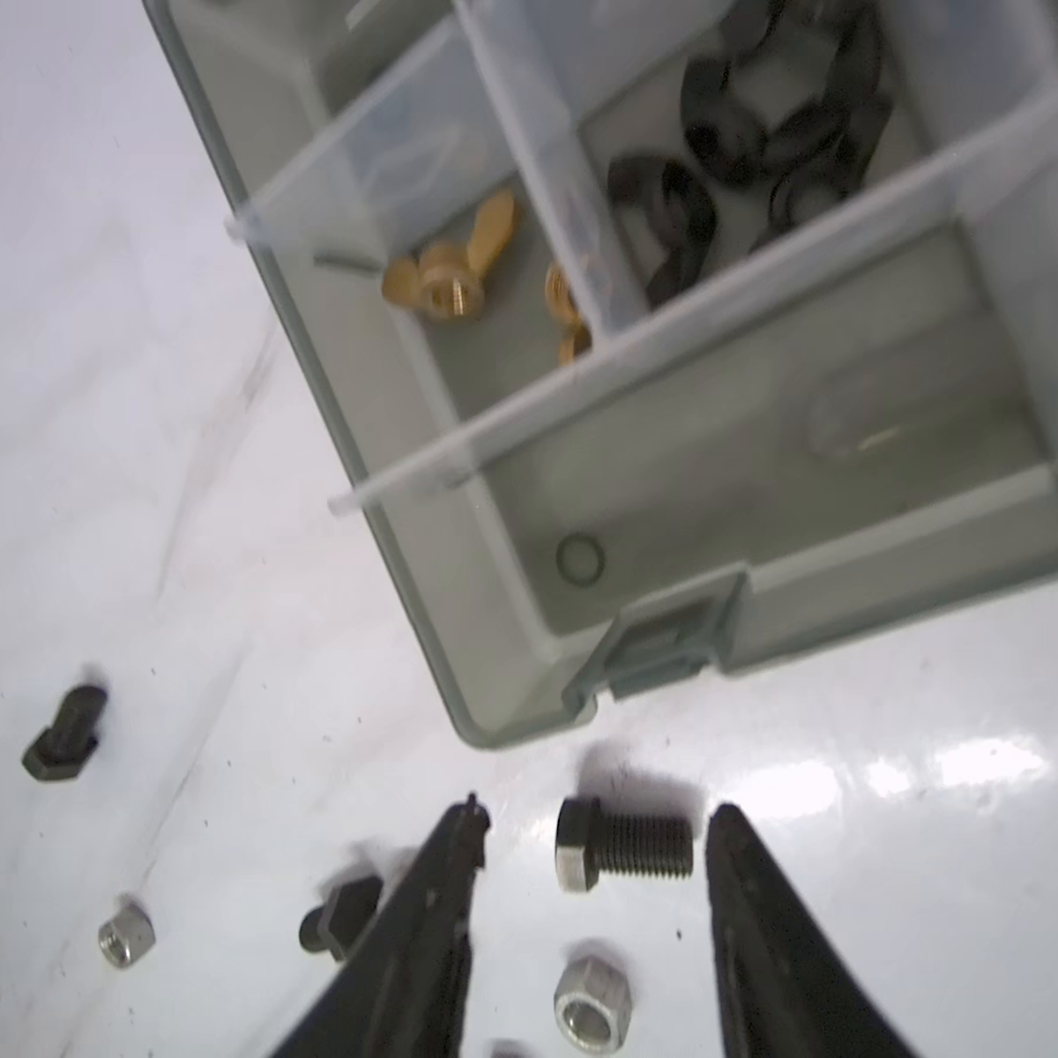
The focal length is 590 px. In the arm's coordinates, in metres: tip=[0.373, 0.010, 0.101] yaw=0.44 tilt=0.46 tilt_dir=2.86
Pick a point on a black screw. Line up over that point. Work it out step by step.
Black screw: pixel (625, 857)
Going straight down, the gripper lands at: (685, 635)
Error right in the picture ~ -0.013 m
Error up in the picture ~ -0.061 m
Picture right, in the arm's axes = (cos(yaw), sin(yaw)) = (cos(0.44), sin(0.44)) = (0.905, 0.426)
Picture up, in the arm's axes = (-sin(yaw), cos(yaw)) = (-0.426, 0.905)
Move = error right * picture right + error up * picture up = -0.013 * (0.905, 0.426) + (-0.061) * (-0.426, 0.905) = (0.014, -0.061) m
Goal = tip + move = (0.373, 0.010) + (0.014, -0.061) = (0.387, -0.051) m
Distance to move = sqrt(0.014**2 + (-0.061)**2) = 0.063 m
Already lined up (within 0.02 m)? 0.063 >= 0.02, so no
